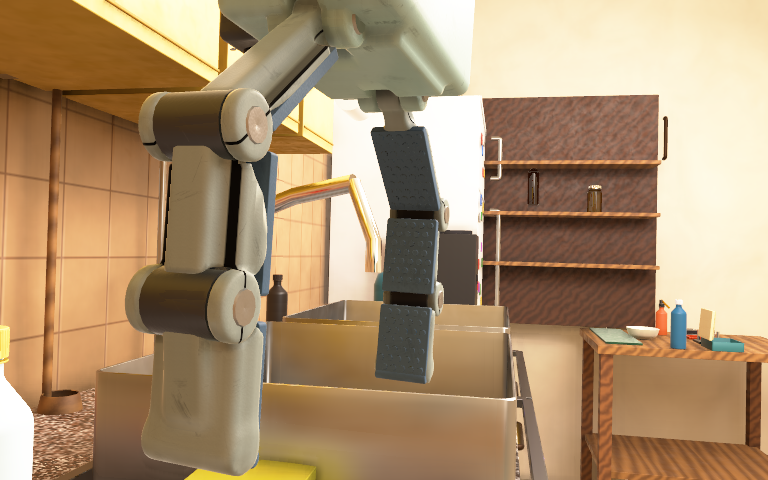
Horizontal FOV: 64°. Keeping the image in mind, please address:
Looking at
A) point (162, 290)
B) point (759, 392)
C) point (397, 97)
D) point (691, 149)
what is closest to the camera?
point (162, 290)

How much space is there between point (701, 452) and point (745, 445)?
30.5 centimetres

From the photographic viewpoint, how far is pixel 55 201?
99.1 centimetres

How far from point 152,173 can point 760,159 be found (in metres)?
3.025

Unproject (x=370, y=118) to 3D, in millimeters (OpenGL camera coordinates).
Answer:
(-57, 512, -2615)

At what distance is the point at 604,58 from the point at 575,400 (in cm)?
182.6

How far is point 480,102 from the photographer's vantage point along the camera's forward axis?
253.5cm

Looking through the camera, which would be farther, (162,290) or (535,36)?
(535,36)

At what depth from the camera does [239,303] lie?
13.2 cm

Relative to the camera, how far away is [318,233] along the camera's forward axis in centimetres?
257.7

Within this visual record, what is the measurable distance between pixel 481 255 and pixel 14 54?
246.7 centimetres

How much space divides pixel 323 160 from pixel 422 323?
7.847 ft

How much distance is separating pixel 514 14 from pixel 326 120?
2.263 m

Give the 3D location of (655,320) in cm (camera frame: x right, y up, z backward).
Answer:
(141.3, -41.9, -322.8)

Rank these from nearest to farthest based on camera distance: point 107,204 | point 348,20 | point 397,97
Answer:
1. point 348,20
2. point 397,97
3. point 107,204

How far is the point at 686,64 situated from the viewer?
3.228m

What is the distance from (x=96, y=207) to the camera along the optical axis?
3.837ft

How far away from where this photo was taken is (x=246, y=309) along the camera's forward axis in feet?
0.444

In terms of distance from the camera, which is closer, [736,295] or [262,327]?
[262,327]

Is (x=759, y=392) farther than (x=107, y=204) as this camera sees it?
Yes

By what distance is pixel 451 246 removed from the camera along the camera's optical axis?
2.439 meters

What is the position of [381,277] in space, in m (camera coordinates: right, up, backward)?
(-0.009, -0.136, -2.251)

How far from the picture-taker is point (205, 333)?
0.432 ft
